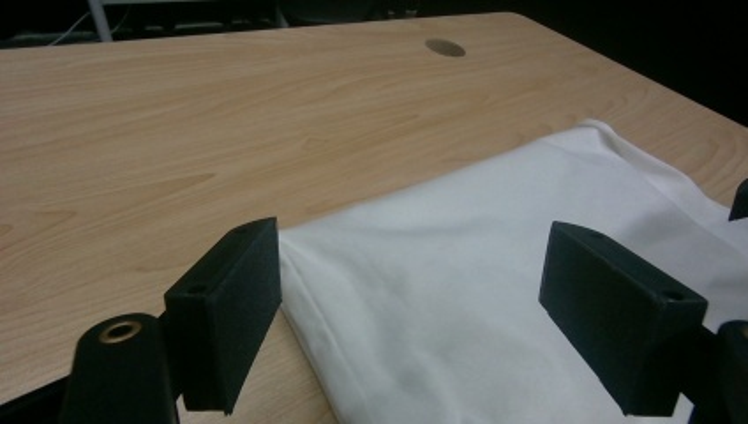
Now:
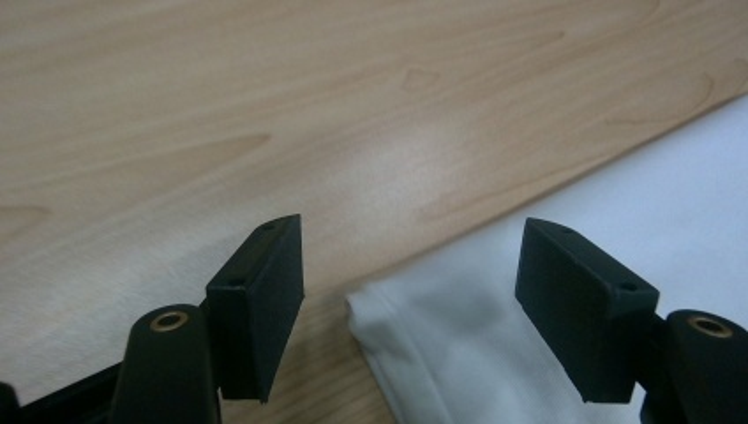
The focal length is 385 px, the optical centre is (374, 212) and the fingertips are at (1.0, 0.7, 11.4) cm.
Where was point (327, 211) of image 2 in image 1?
[248, 211]
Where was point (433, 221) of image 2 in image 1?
[316, 214]
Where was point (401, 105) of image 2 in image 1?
[301, 156]
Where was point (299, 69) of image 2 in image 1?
[235, 141]
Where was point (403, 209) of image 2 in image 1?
[296, 209]
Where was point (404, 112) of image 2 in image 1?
[303, 160]
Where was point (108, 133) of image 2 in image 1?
[114, 175]
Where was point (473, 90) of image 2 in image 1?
[350, 147]
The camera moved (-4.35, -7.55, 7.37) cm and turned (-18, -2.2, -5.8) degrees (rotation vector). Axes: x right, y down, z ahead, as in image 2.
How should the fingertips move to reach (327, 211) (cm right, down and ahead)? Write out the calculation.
Match in image 1: (248, 211)
Lens distortion: small
Corrected for the turn = (248, 211) rotated by (18, 2.2, 5.8) degrees = (265, 74)
Parallax in y = 74 - 211 = -137 px
Pixels from centre = 74 - 212 = -138 px
Depth = (focal length × move down - pixels from centre × move ahead) / parallax = (385 × (-7.55) - (-138) × 7.37) / (-137) = (-2906.75 - (-1017.06)) / (-137) = -1889.69 / (-137) = 13.8 cm
Right of the camera = (x - centre x) × depth / focal length = (327 - 374) × 13.8 / 385 = -1.7 cm
Down from the camera = (y - centre y) × depth / focal length = (211 - 212) × 13.8 / 385 = 0.0 cm
From the fingertips = (right, down, depth) - fingertips = (-1.7, 0.0, 13.8) - (1.0, 0.7, 11.4) = (-2.7, -0.7, 2.4) cm
Would closing now pinch that exact spot? no
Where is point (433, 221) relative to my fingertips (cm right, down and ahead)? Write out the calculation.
Match in image 1: (316, 214)
Lens distortion: small
Corrected for the turn = (316, 214) rotated by (18, 2.2, 5.8) degrees = (335, 84)
Parallax in y = 84 - 221 = -137 px
Pixels from centre = 84 - 212 = -128 px
Depth = (focal length × move down - pixels from centre × move ahead) / parallax = (385 × (-7.55) - (-128) × 7.37) / (-137) = (-2906.75 - (-943.36)) / (-137) = -1963.39 / (-137) = 14.3 cm
Right of the camera = (x - centre x) × depth / focal length = (433 - 374) × 14.3 / 385 = 2.2 cm
Down from the camera = (y - centre y) × depth / focal length = (221 - 212) × 14.3 / 385 = 0.3 cm
From the fingertips = (right, down, depth) - fingertips = (2.2, 0.3, 14.3) - (1.0, 0.7, 11.4) = (1.2, -0.4, 2.9) cm
Would closing now pinch that exact spot? no
